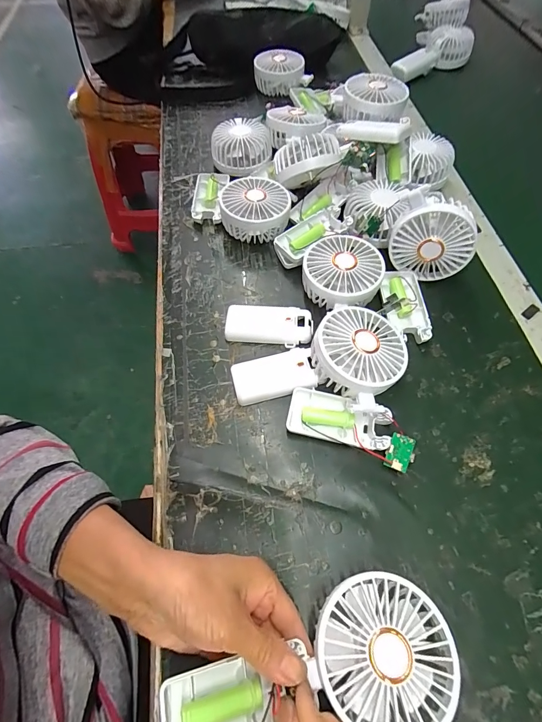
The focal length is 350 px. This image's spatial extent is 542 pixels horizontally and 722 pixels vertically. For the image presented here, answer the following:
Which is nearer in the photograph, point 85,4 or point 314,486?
point 314,486

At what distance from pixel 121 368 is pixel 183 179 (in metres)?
0.888

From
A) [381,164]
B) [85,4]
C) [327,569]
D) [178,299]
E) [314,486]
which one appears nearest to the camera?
[327,569]

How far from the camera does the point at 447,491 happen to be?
309mm

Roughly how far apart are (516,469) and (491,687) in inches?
6.46

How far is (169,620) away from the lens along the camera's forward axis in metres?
0.209

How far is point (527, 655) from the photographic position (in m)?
0.255

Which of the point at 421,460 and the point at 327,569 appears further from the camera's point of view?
the point at 421,460

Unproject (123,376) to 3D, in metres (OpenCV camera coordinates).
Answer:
(-0.517, 0.056, 1.239)

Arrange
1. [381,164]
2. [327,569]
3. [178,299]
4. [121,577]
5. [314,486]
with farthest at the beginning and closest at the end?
[381,164]
[178,299]
[314,486]
[327,569]
[121,577]

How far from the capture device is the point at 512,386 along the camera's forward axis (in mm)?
360

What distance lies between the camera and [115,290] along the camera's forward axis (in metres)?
1.453

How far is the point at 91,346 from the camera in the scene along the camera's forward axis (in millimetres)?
1333

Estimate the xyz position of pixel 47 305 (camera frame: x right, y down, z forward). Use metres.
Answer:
(-0.909, -0.225, 1.436)

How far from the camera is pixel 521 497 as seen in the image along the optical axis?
309mm

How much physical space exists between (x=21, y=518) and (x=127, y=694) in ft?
0.591

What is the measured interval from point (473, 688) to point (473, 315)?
335 mm

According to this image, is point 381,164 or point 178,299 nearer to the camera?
point 178,299

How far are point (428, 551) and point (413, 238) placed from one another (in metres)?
0.308

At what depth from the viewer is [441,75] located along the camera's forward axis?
0.788m

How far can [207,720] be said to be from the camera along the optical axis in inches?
8.10

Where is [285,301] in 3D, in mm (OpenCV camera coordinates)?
(17, -68, 403)

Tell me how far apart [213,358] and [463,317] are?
0.942 feet
